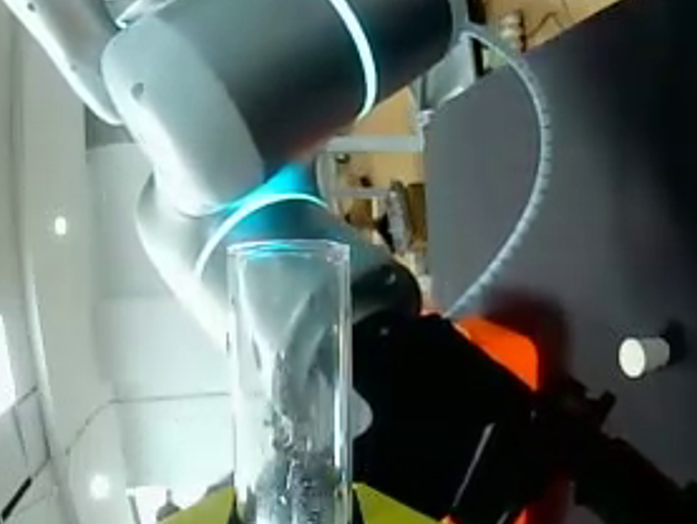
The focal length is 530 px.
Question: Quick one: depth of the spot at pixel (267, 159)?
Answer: 21.7 cm

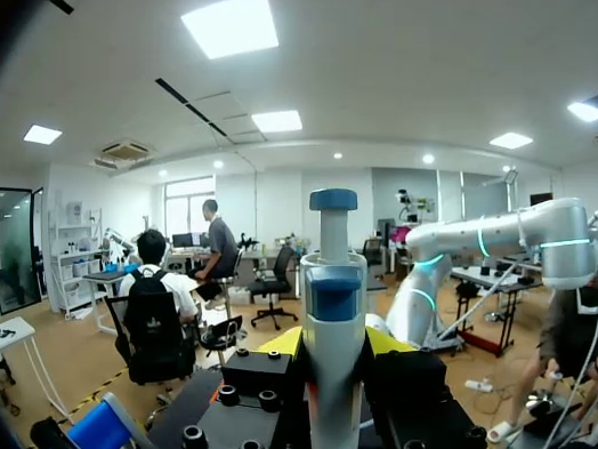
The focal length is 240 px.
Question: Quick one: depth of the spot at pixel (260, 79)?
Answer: 202.3 cm

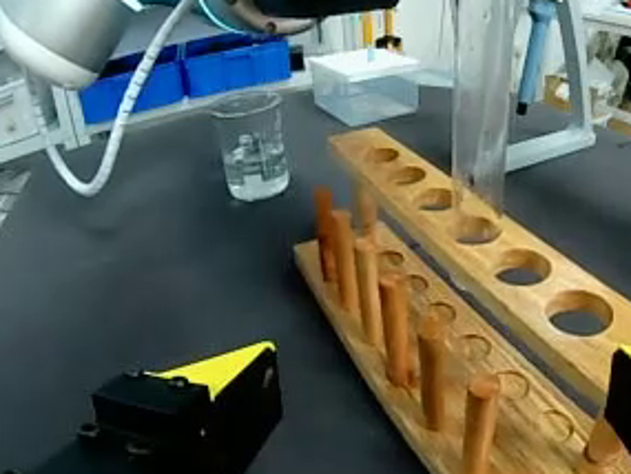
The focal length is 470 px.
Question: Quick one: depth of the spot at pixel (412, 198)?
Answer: 20.8 cm

